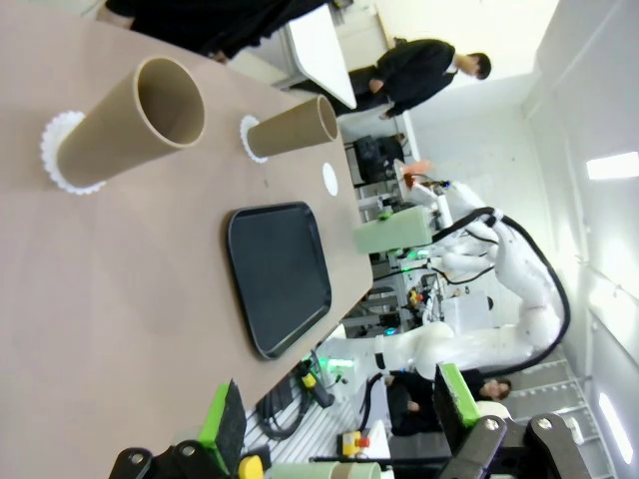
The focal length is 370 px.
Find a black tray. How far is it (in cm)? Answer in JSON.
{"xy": [276, 254], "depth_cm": 68.5}
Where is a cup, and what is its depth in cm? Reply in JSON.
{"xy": [150, 132], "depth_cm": 24.8}
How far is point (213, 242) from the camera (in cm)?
52.8
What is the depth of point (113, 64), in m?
0.38
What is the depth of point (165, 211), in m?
0.45
